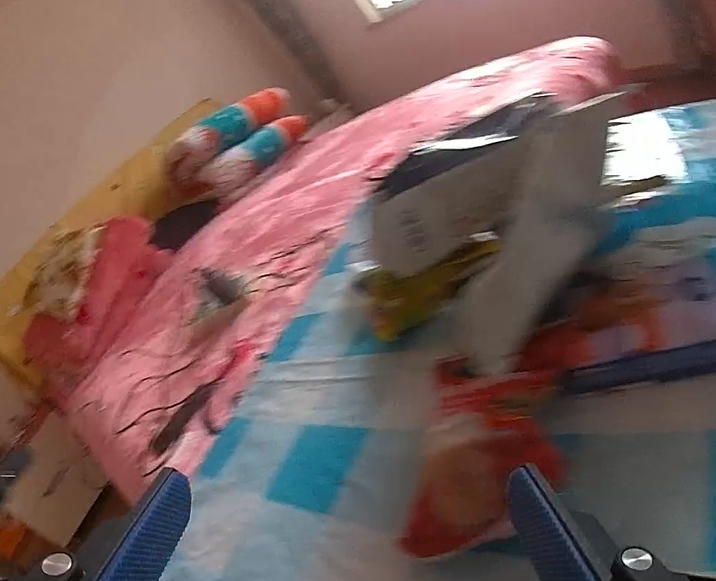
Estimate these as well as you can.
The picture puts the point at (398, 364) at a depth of 0.3 m.
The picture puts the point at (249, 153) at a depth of 2.0 m.
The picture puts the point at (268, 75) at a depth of 2.8 m.
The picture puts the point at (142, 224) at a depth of 1.7 m.
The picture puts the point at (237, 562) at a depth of 0.2 m.
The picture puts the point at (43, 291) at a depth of 1.4 m.
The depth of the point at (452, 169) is 0.2 m.
